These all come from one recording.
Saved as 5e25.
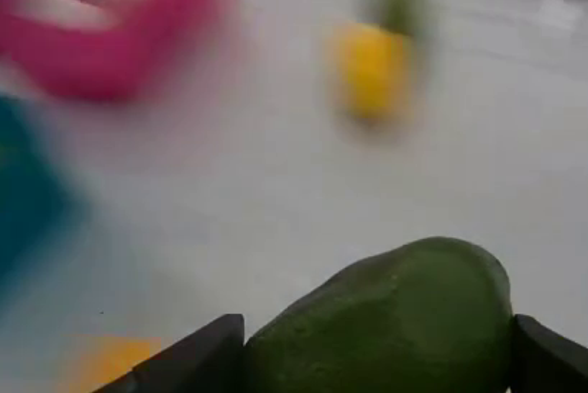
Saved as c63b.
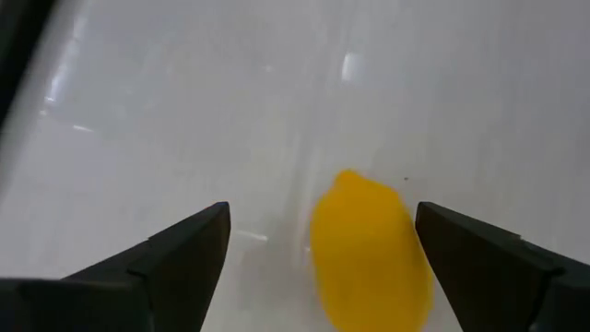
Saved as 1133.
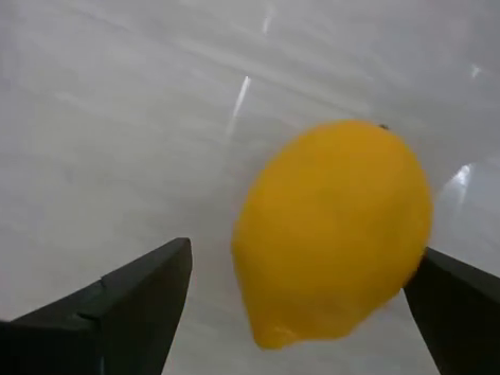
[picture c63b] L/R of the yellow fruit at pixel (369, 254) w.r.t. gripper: Right
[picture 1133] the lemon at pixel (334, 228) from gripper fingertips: 1 inch
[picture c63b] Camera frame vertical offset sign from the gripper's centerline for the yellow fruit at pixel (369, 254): Down
